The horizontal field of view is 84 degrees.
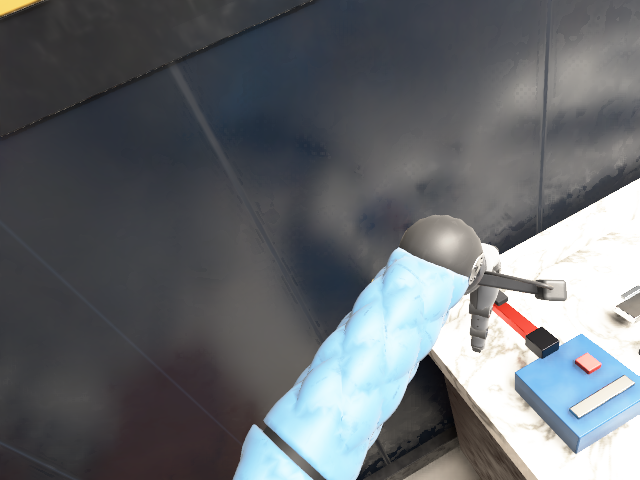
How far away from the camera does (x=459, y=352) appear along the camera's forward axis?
72.4cm

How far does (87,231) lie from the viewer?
52.2cm

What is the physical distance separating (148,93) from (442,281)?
0.432 metres

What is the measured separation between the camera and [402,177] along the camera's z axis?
0.666 m

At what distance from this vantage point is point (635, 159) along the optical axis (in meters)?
0.877

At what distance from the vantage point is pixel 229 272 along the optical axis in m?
0.639

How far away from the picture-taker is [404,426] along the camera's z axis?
45.06 inches

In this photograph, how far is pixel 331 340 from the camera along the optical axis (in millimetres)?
263

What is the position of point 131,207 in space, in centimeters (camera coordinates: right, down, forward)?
(-27.9, -4.8, 52.7)

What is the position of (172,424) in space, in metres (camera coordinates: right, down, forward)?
(-0.323, 0.404, 0.779)

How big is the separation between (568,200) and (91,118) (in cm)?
99.0

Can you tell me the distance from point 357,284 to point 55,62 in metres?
0.603

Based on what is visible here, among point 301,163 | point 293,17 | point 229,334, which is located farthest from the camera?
point 229,334

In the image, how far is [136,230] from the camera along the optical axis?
54.6 cm

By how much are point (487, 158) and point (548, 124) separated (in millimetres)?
148

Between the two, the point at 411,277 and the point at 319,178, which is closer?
the point at 411,277

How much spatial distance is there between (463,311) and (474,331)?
357 millimetres

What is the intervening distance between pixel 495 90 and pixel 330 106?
0.319 m

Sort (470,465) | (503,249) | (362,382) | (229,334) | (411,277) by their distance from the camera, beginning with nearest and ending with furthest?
(362,382) → (411,277) → (229,334) → (503,249) → (470,465)

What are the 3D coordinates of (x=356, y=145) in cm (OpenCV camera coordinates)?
(6.2, -16.0, 60.2)

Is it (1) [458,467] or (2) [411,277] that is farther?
(1) [458,467]

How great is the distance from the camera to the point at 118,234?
540mm

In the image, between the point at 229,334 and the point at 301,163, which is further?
the point at 229,334
